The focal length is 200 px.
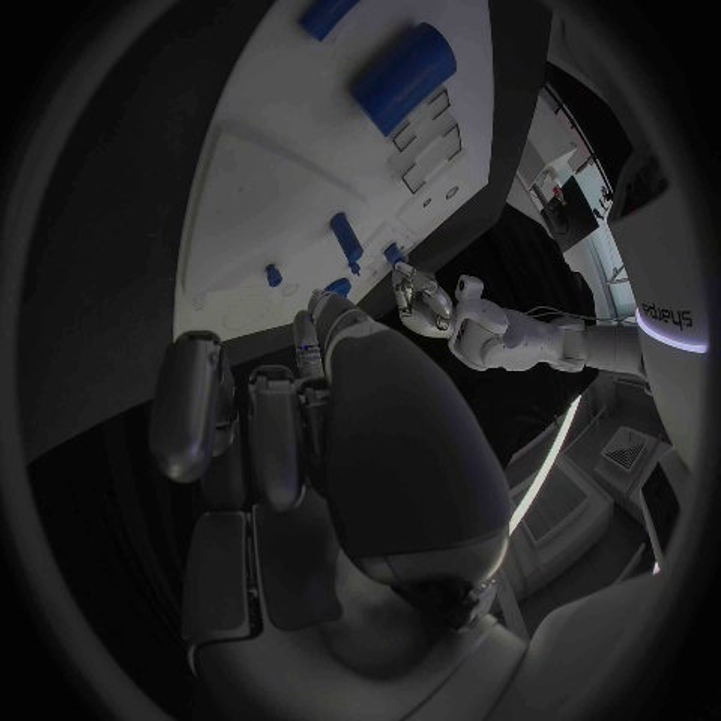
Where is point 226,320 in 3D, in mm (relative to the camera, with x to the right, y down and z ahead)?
(-158, -38, 215)

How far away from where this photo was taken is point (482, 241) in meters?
1.030

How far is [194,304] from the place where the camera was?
6.13 inches

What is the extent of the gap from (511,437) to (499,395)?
0.250 m

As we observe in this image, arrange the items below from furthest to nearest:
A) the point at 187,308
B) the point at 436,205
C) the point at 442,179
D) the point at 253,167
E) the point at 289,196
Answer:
the point at 436,205, the point at 442,179, the point at 187,308, the point at 289,196, the point at 253,167

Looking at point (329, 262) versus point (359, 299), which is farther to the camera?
point (359, 299)

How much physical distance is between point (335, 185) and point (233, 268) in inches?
3.87

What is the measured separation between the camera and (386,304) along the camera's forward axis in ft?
2.312

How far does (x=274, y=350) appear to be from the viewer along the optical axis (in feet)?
1.384

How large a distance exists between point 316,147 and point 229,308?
16.5 centimetres

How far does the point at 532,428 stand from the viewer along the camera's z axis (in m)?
0.970

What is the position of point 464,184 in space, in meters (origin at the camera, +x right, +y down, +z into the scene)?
(0.167, -0.214, 0.236)

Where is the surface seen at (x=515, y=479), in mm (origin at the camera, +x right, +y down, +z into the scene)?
(1923, 1156, 1798)

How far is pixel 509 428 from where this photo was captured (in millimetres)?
1001

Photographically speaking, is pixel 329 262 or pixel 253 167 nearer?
pixel 253 167

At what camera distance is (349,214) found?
0.173 meters

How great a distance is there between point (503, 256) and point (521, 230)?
24.8 centimetres

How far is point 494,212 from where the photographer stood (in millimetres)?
443

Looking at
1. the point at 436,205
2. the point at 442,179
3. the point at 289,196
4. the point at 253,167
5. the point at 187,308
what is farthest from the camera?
the point at 436,205

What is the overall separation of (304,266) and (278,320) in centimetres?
13.1

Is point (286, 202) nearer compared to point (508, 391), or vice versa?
point (286, 202)

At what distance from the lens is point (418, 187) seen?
0.574ft

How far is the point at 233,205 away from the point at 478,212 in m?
0.509
